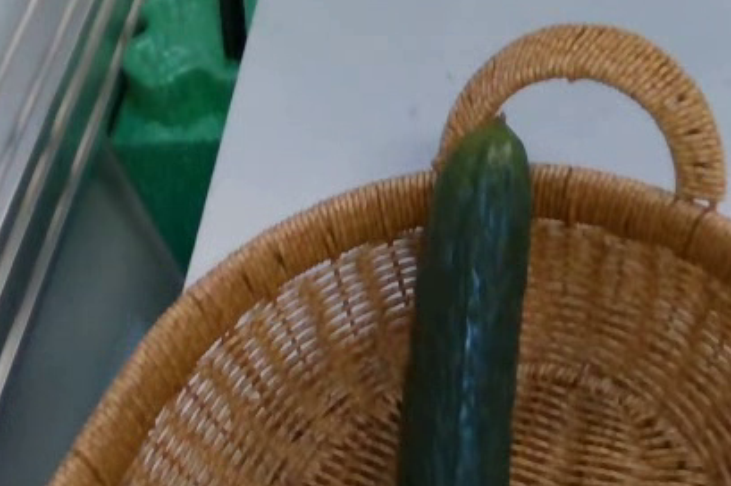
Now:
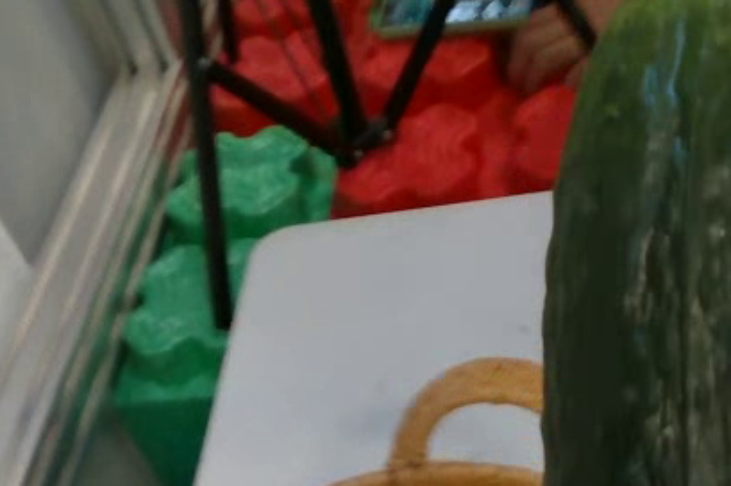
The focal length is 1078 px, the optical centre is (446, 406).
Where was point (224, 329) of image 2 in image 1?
[235, 60]
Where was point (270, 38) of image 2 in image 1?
out of view
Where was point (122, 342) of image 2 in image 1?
[121, 73]
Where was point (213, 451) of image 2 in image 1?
[225, 179]
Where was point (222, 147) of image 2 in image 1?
out of view
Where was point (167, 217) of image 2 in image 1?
out of view
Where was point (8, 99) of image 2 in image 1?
out of view
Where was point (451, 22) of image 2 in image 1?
out of view
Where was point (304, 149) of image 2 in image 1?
out of view
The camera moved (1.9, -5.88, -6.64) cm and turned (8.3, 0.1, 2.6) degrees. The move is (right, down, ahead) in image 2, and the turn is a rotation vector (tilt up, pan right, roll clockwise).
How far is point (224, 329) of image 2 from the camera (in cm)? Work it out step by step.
Same point in image 1: (235, 60)
Lens distortion: small
Without the rotation = (235, 60) rotated by (-8.3, -0.1, -2.6) degrees = (229, 235)
Disparity in y = 235 - 329 = -94 px
Pixels from centre = 235 - 406 = -171 px
Depth = (focal length · move down - pixels from centre · move ahead) / disparity = (1078 · (-5.88) - (-171) · (-6.64)) / (-94) = (-6338.64 - 1135.44) / (-94) = -7474.08 / (-94) = 79.5 cm
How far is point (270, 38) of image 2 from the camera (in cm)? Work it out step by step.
Same point in image 1: out of view, so can't triangulate
Depth by eye ≈ 100.8 cm
